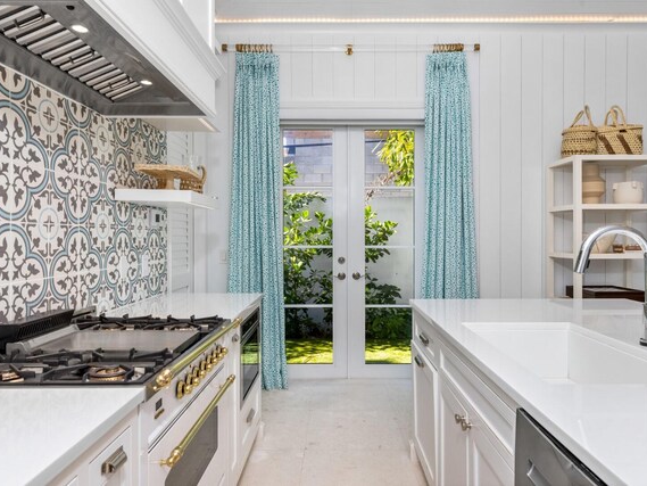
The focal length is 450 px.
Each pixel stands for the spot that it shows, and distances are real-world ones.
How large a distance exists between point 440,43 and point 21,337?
344 centimetres

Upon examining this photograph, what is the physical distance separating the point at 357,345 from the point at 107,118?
2564mm

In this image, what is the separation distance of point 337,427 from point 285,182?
197 cm

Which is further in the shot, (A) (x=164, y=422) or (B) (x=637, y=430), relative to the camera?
(A) (x=164, y=422)

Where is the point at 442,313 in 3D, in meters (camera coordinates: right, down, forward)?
(0.53, 0.32, 2.02)

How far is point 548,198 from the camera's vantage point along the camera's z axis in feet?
11.7

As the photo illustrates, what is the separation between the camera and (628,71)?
361 centimetres

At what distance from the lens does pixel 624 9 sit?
3.43 metres

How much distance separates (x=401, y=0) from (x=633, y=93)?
2030 mm

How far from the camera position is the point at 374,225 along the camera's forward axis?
3827 millimetres

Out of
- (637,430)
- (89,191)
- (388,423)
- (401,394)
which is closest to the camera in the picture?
(637,430)

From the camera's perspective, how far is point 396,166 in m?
3.81

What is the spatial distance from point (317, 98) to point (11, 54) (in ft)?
8.15

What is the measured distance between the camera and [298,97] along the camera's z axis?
3668 mm

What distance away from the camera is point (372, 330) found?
3845mm

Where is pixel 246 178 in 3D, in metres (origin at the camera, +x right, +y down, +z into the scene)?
(-0.61, -0.51, 3.60)

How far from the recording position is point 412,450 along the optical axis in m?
2.44

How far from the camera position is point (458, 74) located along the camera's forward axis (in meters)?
3.57

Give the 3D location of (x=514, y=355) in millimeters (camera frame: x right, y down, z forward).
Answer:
(739, 435, 1737)

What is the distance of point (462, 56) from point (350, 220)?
5.16 feet

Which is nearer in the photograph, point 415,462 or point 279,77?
point 415,462

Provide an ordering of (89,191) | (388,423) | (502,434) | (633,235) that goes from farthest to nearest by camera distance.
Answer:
(388,423)
(89,191)
(633,235)
(502,434)

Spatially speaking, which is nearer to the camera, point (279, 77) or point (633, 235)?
point (633, 235)
